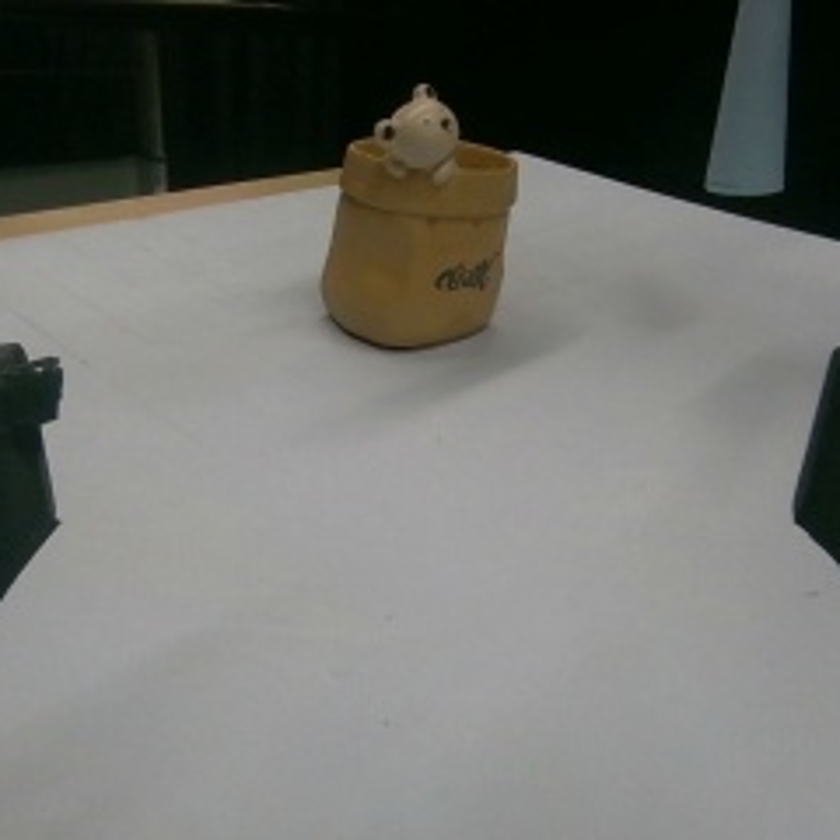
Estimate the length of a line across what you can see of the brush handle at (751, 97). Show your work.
Physical size ≈ 2.4 cm
Edge pixels: (721, 94), (784, 101)
Apparent size = √((784 - 721)² + (101 - 94)²) = 63 px
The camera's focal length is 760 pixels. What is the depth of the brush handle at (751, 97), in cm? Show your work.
Depth = focal length × physical size / apparent size = 760 × 2.4 / 63 = 29.0 cm
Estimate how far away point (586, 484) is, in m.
0.263
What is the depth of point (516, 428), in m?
0.293
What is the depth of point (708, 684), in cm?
19.1
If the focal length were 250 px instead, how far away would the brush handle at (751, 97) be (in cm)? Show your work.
Depth = focal length × physical size / apparent size = 250 × 2.4 / 63 = 9.5 cm
